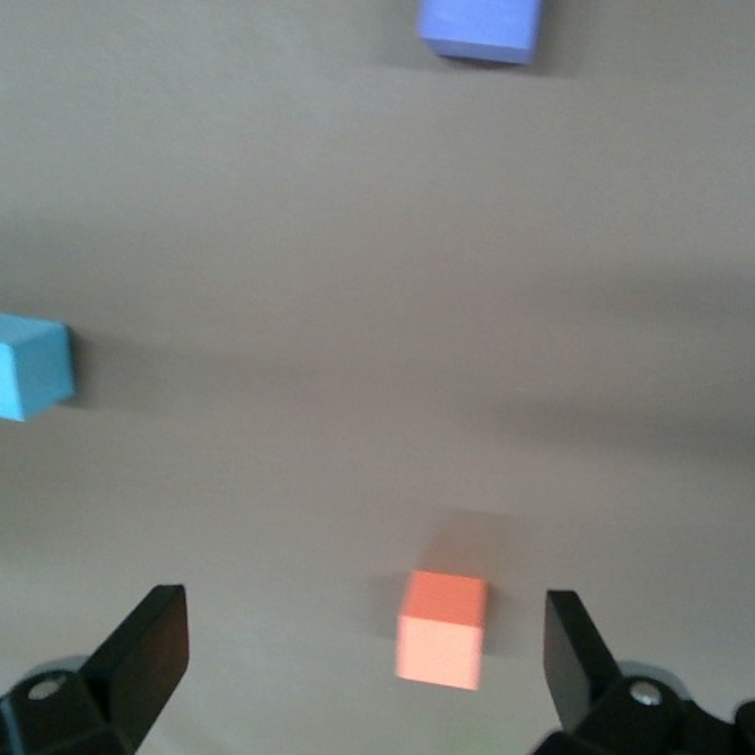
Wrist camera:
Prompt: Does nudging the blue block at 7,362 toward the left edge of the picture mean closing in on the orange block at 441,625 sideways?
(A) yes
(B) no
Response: B

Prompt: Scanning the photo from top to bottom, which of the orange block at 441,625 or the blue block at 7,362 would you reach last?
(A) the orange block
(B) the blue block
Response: A

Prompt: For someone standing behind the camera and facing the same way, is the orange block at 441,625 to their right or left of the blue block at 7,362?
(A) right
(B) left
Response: A

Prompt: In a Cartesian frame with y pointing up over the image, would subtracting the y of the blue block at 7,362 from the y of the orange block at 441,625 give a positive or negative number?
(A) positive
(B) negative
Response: B

